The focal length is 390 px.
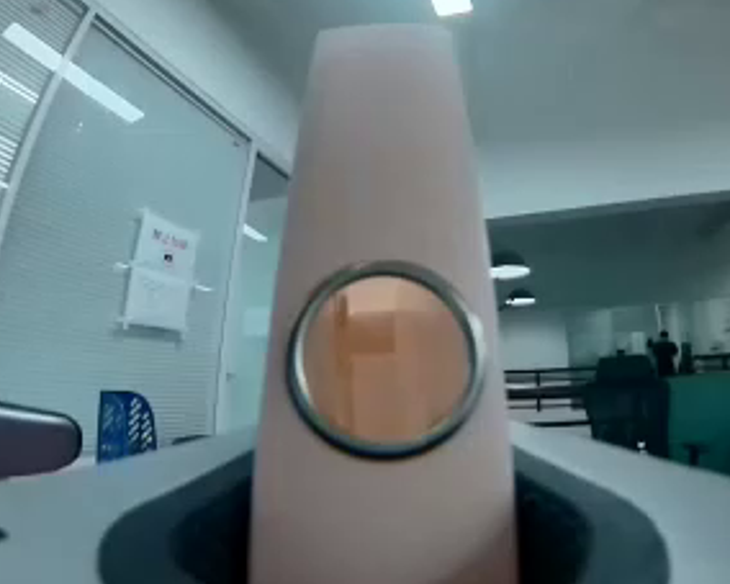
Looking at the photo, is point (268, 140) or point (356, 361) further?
point (268, 140)

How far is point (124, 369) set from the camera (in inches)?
55.89

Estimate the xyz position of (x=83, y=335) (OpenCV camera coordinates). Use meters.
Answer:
(-1.022, 0.188, 1.266)

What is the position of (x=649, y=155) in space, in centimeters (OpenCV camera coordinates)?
(196.3, -88.1, 217.2)

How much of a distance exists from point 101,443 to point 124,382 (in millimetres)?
679

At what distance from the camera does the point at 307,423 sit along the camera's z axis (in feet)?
0.23

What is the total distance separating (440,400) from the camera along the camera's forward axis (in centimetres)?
7.1

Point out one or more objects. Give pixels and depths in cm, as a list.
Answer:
- folder [384,243]: 7.8 cm

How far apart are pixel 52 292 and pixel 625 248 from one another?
6184 mm

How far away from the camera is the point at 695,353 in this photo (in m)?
4.37

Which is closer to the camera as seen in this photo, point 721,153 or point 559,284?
point 721,153

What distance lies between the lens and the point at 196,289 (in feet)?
5.84

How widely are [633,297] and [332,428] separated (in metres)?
5.99

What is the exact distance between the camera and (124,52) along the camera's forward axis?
1.34 m

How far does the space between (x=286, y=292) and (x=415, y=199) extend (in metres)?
0.03

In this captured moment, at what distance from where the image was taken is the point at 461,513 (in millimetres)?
67

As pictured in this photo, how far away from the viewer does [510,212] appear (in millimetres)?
2584

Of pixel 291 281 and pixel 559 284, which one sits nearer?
pixel 291 281
